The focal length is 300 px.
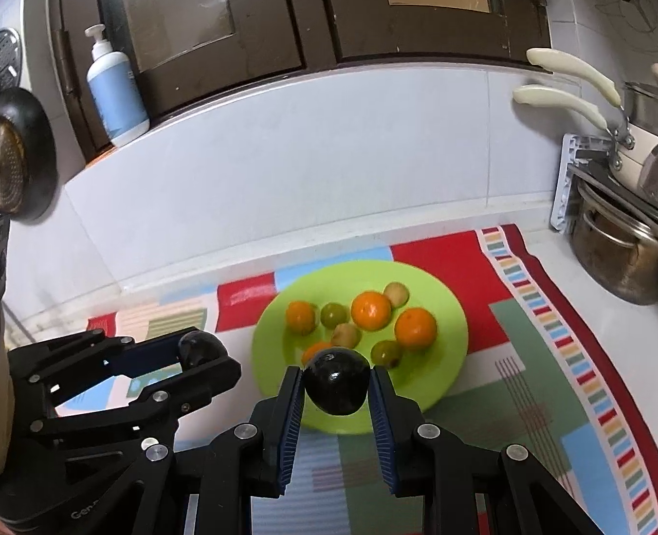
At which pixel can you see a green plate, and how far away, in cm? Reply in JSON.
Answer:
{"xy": [448, 300], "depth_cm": 28.7}

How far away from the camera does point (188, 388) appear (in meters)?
0.114

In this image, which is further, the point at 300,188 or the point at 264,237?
the point at 264,237

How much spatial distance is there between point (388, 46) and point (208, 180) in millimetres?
281

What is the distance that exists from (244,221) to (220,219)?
1.22 inches

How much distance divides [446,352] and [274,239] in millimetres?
249

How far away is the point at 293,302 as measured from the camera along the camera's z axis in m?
0.311

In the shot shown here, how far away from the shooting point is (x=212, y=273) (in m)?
0.385

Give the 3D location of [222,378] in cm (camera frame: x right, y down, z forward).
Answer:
(-5.2, 5.2, 13.1)

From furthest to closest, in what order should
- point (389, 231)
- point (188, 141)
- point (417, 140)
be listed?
point (389, 231) → point (417, 140) → point (188, 141)

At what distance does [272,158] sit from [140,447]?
0.310 m

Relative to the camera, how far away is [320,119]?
0.301 m

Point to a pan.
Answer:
[6,169]

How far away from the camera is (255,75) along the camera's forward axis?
1.031 ft

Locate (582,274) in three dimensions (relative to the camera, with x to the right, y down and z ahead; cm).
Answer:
(33.9, 0.0, 29.5)

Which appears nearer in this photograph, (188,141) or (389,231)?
(188,141)

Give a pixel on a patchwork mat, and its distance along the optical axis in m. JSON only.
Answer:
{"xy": [575, 397], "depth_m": 0.182}

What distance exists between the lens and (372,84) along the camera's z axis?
0.921 feet

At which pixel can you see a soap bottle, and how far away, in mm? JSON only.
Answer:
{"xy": [115, 91], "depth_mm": 243}

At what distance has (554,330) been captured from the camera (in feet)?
0.805

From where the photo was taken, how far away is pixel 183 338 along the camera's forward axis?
146 mm
